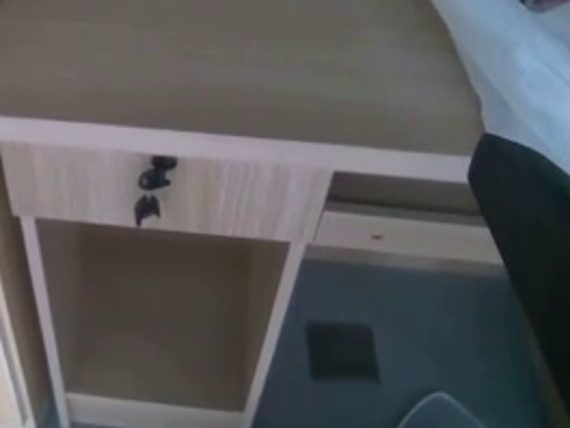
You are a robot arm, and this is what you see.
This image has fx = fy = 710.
### the depth at the spot at (463, 375)? (Unit: cm) Number only.
113.0

### does the spot at (130, 68) sit further than 30 cm away from the lens
Yes.

### What's the camera depth reading for the spot at (450, 292)? (Unit: cm) Number only.
120.8

### Say which is more distant from the camera: the spot at (270, 176) or the spot at (255, 314).
spot at (255, 314)

### Calculate the distance from the spot at (450, 292) to the spot at (443, 375). (Unit: cm) Number only.
14.3

